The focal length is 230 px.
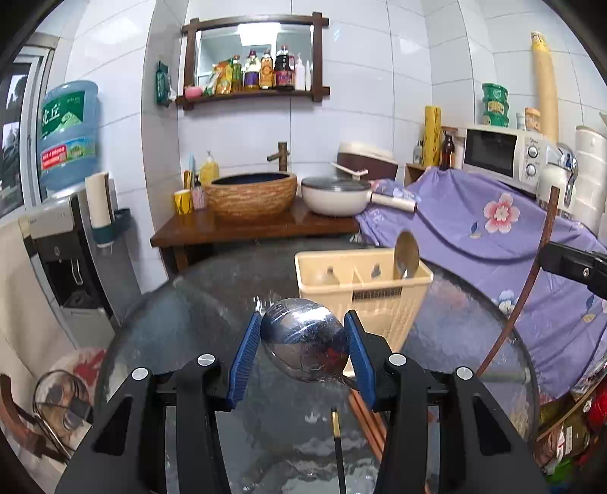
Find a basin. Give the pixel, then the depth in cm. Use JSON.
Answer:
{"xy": [252, 198], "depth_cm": 77.4}

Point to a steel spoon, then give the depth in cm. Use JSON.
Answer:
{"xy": [304, 340], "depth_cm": 10.6}

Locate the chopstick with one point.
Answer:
(551, 218)

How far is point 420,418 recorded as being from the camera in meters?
0.047

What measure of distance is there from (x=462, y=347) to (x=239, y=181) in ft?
3.452

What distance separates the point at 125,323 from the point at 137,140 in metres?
0.667

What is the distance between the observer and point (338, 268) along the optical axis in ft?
0.906

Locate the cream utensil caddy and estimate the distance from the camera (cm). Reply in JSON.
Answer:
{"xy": [364, 293], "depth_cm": 21.2}

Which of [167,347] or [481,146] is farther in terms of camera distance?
[481,146]

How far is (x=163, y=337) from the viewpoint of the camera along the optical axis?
332mm

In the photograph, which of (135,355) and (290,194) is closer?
(135,355)

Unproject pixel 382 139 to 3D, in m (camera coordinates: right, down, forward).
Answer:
(0.452, -0.658, 1.154)

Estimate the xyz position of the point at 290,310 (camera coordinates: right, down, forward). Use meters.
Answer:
(-0.006, 0.027, 0.114)

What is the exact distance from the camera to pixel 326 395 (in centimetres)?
25.8

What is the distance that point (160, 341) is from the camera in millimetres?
322

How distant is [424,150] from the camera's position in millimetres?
1074

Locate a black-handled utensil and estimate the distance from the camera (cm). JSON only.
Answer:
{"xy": [338, 445], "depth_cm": 19.4}

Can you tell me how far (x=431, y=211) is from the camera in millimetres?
815

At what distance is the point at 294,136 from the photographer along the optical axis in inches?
42.61

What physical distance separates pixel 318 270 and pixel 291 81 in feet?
3.322

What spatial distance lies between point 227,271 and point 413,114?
1340mm

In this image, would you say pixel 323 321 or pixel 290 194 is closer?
pixel 323 321

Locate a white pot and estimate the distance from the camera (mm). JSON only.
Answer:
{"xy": [334, 196], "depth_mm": 802}
